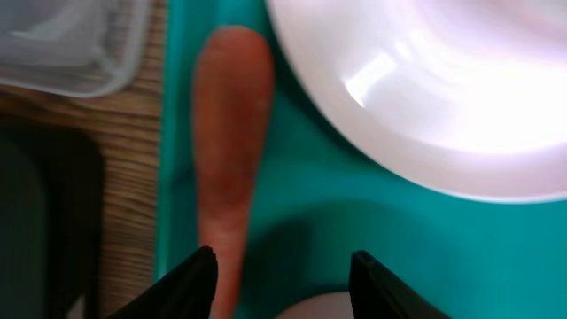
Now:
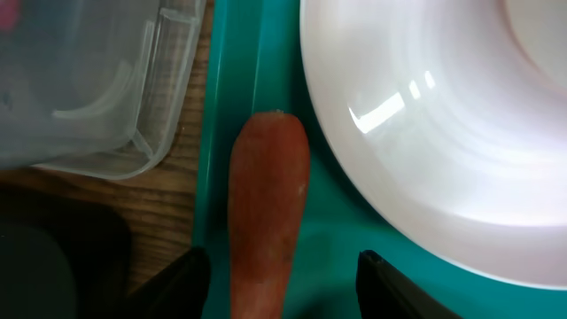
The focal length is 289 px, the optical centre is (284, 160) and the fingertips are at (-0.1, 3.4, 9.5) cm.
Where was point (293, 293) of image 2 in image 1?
[261, 213]
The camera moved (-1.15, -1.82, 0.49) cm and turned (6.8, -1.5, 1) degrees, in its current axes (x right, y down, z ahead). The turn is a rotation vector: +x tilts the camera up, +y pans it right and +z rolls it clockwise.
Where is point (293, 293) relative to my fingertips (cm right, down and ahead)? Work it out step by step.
Match in image 1: (261, 213)
Lens distortion: small
With the camera's turn undone = (261, 213) rotated by (-6.8, 1.5, -1) degrees = (269, 250)
Disparity in y = 250 - 293 = -43 px
Pixels from centre = 250 - 160 = 90 px
Depth = (focal length · move down - pixels from centre · move ahead) / disparity = (289 · (-1.82) - 90 · 0.49) / (-43) = (-525.98 - 44.1) / (-43) = -570.08 / (-43) = 13.3 cm
Right of the camera = (x - centre x) · depth / focal length = (293 - 284) · 13.3 / 289 = 0.4 cm
Down from the camera = (y - centre y) · depth / focal length = (293 - 160) · 13.3 / 289 = 6.1 cm
From the fingertips = (right, down, depth) - fingertips = (0.4, 6.1, 13.3) - (-0.1, 3.4, 9.5) = (0.5, 2.7, 3.8) cm
Between the fingers? no
